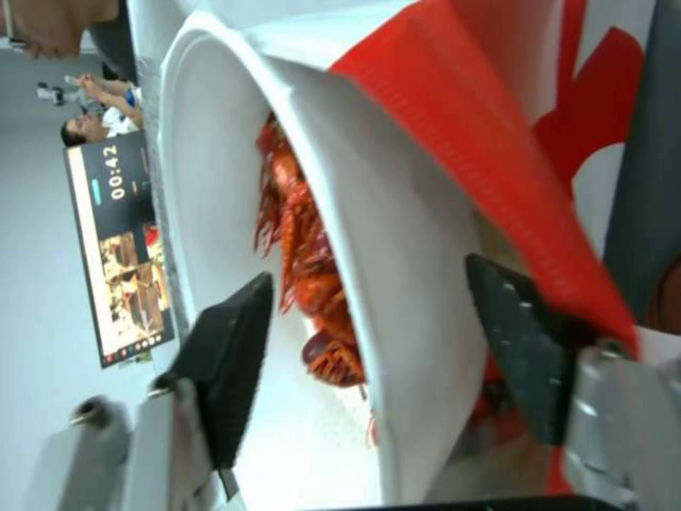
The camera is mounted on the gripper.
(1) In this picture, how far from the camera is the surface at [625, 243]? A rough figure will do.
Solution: around 29 centimetres
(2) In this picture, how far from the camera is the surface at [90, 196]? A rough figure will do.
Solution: around 94 centimetres
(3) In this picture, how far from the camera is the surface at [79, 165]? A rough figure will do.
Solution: around 93 centimetres
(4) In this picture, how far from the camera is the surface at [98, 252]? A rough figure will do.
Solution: around 95 centimetres
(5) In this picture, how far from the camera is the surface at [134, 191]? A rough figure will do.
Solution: around 99 centimetres
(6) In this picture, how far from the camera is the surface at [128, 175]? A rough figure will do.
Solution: around 98 centimetres
